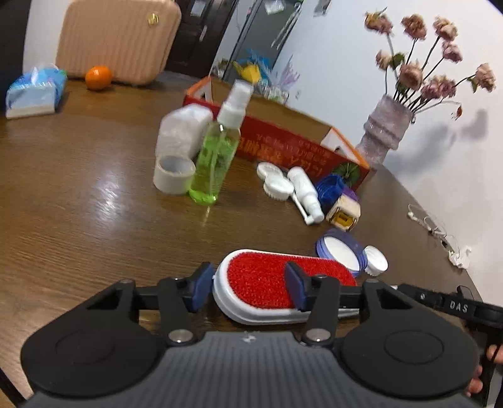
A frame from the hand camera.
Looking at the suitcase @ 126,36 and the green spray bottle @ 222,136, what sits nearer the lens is the green spray bottle.
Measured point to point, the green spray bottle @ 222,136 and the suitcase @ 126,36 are 45.0cm apart.
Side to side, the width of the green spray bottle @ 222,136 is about 3.3cm.
